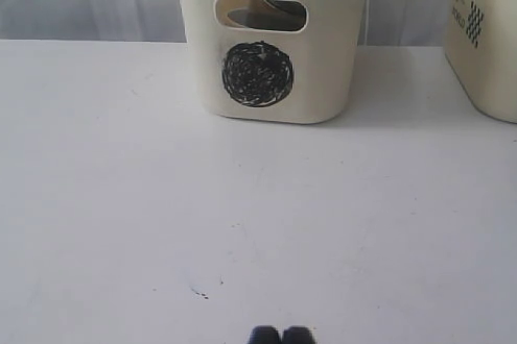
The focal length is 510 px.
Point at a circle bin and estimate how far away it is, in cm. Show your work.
Pixel: (274, 59)
Edge pixels: (192, 61), (353, 61)
Apparent size = 353 − 192 = 161 px
True size ≈ 14.9 cm
Distance from the camera = focal length × true size / apparent size = 510 × 14.9 / 161 = 47.2 cm
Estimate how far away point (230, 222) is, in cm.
38.7
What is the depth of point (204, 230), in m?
0.378
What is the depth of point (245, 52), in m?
0.449
